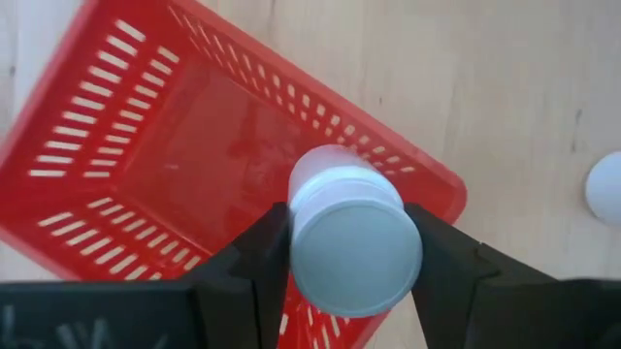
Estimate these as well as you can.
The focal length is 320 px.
Report the depth value at the pill bottle at (351, 241). Report lengths in cm. Just the number. 7.7
depth of the surface at (500, 57)
Report lengths in cm. Just the number. 16.0
Which is nearer in depth, the surface at (374, 283) or the surface at (169, 273)? surface at (374, 283)
The surface at (184, 125) is how far from the camera? Report lengths in cm. Just the number. 16.5
Identify whichever of the surface at (51, 266) and the surface at (289, 145) lies farther from the camera. surface at (289, 145)
